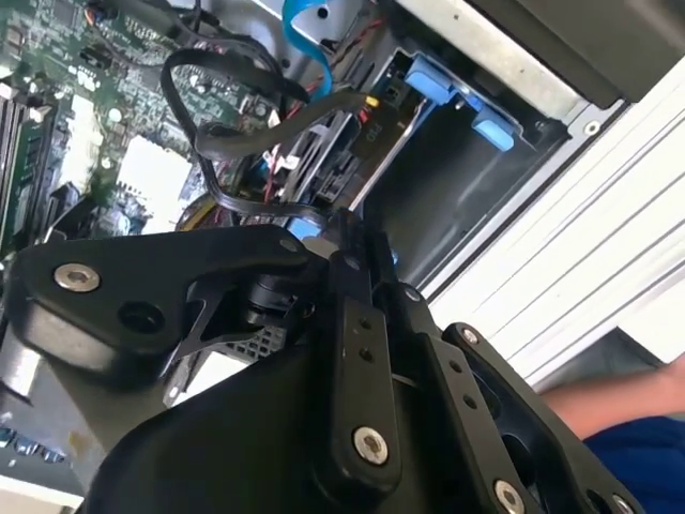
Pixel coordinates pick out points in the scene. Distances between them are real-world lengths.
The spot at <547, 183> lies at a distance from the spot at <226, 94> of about 21.6 centimeters.
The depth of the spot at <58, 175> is 32.4 centimeters.
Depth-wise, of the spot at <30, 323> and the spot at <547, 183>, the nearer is the spot at <30, 323>.
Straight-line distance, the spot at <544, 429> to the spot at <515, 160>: 11.7 centimeters.
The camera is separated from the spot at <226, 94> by 28.6 centimeters.
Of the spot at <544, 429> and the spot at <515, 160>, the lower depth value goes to the spot at <544, 429>.
